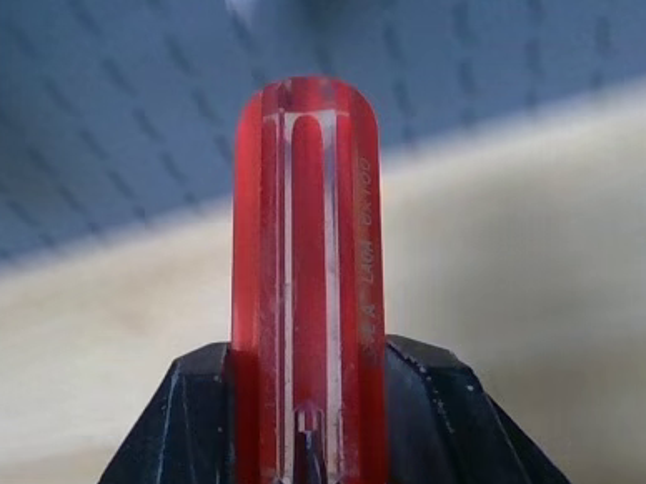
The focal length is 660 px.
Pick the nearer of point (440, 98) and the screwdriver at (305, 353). screwdriver at (305, 353)
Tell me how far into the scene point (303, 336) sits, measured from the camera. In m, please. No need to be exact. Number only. 0.09
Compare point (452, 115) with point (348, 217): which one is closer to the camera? point (348, 217)
